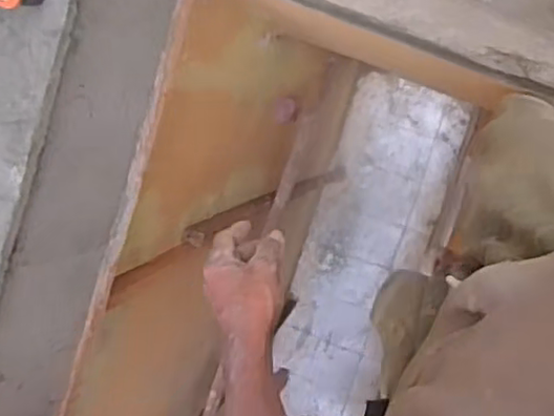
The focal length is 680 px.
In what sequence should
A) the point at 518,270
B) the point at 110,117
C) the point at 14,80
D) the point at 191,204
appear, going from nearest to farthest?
the point at 518,270, the point at 14,80, the point at 110,117, the point at 191,204

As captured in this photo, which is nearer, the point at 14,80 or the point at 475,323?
the point at 475,323

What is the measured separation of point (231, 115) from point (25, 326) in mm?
1223

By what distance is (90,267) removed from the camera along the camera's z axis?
46.53 inches

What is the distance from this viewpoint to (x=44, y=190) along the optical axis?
0.979 m

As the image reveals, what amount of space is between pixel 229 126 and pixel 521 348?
1.875 m

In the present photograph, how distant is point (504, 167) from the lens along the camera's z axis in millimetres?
745

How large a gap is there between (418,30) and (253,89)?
1.268 m

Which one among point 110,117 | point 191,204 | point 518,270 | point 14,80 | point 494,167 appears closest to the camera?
point 518,270

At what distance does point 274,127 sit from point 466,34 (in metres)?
1.665

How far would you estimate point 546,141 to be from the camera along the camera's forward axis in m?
0.725

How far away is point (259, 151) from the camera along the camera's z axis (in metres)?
2.680

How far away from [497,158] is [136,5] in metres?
0.590

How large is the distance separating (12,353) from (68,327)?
13.5 centimetres

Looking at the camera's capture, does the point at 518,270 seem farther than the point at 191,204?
No

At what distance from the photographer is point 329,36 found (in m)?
2.538

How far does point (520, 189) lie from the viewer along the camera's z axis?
685mm

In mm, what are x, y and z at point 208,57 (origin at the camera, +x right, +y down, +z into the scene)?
(-183, -413, 1849)

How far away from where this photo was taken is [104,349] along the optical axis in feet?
5.831

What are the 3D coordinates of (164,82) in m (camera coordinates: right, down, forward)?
(-0.192, -0.219, 1.183)

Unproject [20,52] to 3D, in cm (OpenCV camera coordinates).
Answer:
(-32.5, -20.2, 89.2)

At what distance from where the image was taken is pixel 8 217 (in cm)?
92.8
